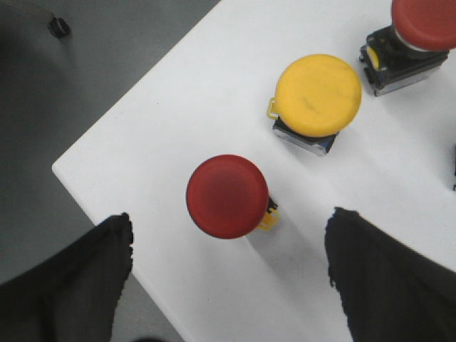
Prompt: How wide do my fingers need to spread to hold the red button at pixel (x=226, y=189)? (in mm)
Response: 38 millimeters or so.

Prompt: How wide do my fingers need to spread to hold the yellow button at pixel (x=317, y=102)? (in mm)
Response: 38 millimeters or so.

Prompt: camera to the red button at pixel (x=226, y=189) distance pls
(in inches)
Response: Looks like 6.2 inches.

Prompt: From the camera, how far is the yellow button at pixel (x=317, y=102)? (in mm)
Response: It's roughly 158 millimeters from the lens.

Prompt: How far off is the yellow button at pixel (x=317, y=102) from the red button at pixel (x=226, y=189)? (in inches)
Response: Roughly 2.2 inches.

